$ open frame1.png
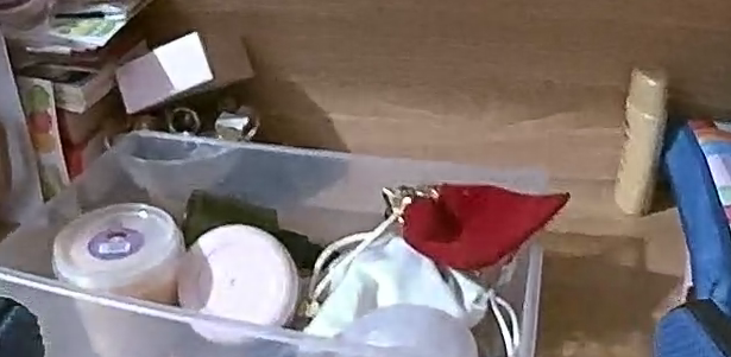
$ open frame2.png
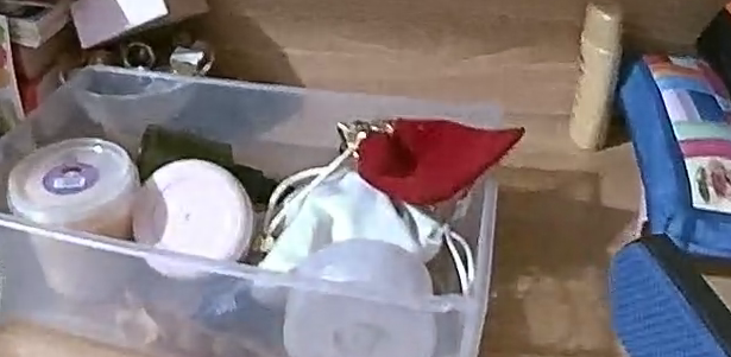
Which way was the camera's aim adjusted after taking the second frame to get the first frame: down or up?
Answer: up
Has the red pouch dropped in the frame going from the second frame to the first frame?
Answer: yes
